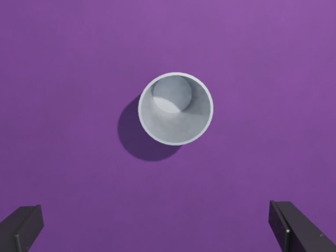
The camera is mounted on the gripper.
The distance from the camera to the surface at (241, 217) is 55 centimetres.
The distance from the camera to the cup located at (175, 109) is 49 centimetres.
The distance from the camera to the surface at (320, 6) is 45 centimetres.
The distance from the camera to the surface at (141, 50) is 46 centimetres.
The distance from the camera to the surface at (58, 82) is 47 centimetres.
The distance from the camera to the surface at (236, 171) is 52 centimetres.
